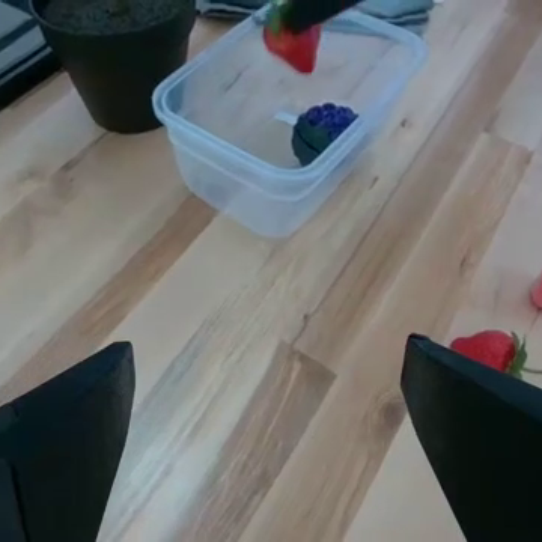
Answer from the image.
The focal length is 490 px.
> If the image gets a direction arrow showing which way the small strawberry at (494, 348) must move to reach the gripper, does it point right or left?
Left
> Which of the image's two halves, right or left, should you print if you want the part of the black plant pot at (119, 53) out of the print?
Right
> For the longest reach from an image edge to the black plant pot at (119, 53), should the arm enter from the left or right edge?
Right
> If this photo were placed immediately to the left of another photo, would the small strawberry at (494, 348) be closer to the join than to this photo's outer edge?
Yes
